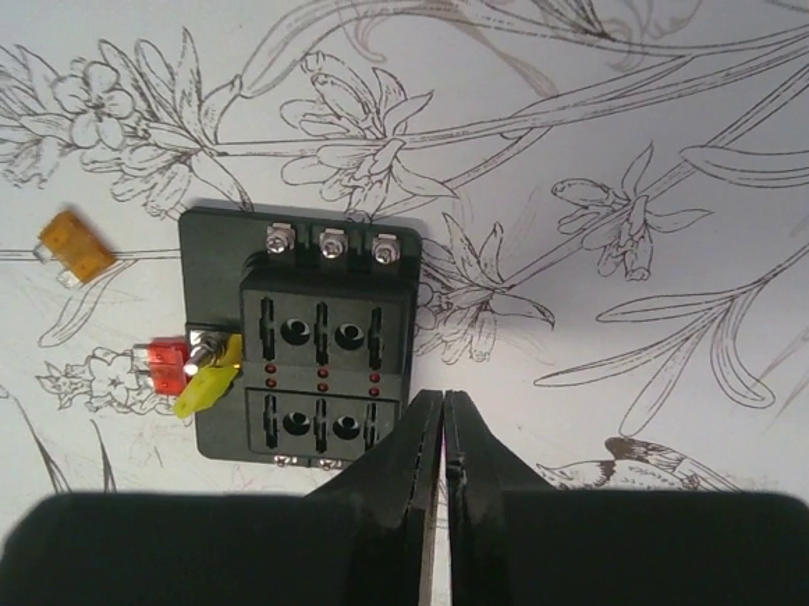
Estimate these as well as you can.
Would lining up on the red fuse located at column 159, row 361 mean heading right? Answer yes or no. No
How far off are the gripper fingertips from the small yellow fuse located at column 70, row 243? In millimeters, please. No need to be exact. Digits only. 117
Robot self-check: advance 10mm in gripper direction; still short of the red fuse located at column 159, row 361? Answer yes or no. Yes
